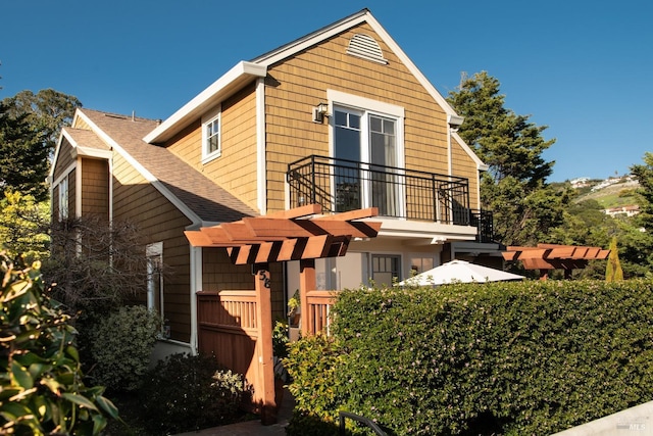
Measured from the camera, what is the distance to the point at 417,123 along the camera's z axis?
1387cm

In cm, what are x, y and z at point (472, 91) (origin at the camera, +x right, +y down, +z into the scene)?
(832, -719, 3017)

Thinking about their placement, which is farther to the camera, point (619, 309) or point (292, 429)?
point (619, 309)

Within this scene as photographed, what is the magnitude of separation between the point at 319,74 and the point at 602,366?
8.03 metres

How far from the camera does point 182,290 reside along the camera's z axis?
33.3 feet

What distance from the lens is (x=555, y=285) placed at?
7215 mm

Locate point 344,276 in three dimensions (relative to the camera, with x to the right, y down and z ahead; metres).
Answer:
(0.40, 1.30, 11.91)

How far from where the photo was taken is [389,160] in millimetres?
13047

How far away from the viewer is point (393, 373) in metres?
5.51

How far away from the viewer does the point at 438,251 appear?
14016mm

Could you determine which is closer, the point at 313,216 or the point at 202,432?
the point at 202,432

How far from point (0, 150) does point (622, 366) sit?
24897 millimetres

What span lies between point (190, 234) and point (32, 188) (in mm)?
20510

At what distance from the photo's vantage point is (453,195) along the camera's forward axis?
14125mm

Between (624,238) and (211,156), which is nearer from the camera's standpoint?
(211,156)

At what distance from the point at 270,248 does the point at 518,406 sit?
3.76 metres

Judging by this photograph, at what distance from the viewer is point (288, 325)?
10289 mm

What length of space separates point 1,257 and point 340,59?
427 inches

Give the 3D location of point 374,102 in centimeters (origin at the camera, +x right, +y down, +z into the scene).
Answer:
(117, -279, 1284)

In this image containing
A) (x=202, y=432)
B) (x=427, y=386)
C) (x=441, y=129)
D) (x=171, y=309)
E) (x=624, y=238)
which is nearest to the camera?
(x=427, y=386)

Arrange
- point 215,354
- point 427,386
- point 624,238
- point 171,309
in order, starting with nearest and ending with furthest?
point 427,386 < point 215,354 < point 171,309 < point 624,238

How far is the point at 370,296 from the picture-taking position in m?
5.84

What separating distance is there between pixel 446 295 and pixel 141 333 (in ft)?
19.6
